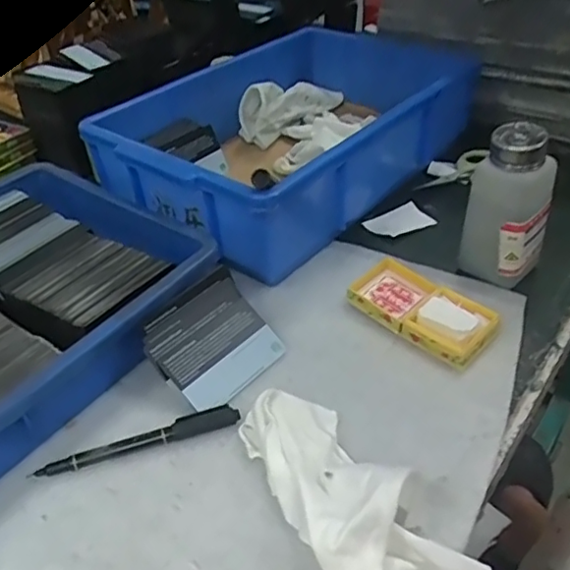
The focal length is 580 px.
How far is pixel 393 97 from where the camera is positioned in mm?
670

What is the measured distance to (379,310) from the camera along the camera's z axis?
45.5 centimetres

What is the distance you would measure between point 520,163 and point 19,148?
1.683ft

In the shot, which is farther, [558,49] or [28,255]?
[558,49]

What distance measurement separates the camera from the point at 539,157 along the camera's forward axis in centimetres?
42.6

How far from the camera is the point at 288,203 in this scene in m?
0.446

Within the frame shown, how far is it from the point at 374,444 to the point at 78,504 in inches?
7.36

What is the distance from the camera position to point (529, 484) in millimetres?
914

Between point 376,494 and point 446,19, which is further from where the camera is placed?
point 446,19

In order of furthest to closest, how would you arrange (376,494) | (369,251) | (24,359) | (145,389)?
(369,251) → (145,389) → (24,359) → (376,494)

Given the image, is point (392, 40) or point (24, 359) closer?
point (24, 359)

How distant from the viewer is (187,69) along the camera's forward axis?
28.71 inches

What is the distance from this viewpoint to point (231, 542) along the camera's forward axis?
33.4cm

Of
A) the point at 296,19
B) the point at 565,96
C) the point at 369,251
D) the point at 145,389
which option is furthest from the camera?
the point at 296,19

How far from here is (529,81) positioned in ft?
2.007

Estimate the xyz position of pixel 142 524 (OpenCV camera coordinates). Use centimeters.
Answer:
(-8.4, 14.1, 34.4)

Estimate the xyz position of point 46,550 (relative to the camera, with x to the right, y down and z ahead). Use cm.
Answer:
(-13.7, 15.3, 33.6)

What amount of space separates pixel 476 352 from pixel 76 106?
460 millimetres

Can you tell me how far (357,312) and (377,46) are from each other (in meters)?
0.344

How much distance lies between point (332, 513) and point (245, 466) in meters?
0.073

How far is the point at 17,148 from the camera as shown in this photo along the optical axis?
63.7 cm

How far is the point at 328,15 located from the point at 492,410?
26.46 inches

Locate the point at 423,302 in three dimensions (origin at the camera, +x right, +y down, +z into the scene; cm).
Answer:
(10.9, 1.4, 45.9)
